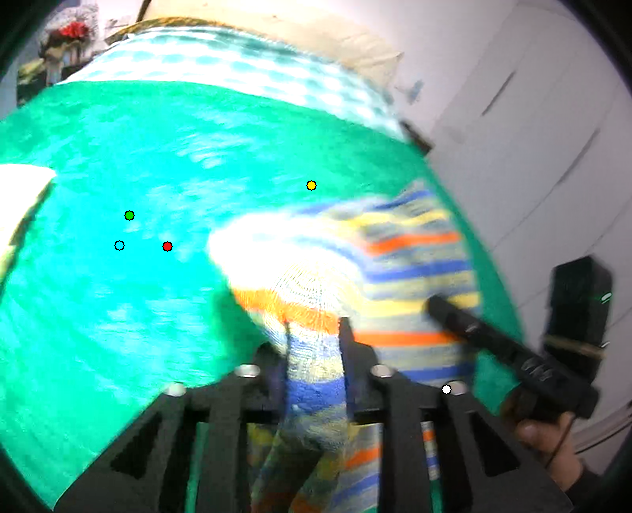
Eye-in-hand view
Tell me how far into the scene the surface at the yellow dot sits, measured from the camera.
43.0 centimeters
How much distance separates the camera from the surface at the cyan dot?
21.1 centimeters
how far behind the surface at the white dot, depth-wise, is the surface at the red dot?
17.8 centimeters
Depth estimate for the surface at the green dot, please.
23.6 centimeters
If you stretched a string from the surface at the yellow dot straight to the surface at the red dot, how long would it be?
27.8 centimeters
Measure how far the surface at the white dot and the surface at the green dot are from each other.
33.4 centimeters
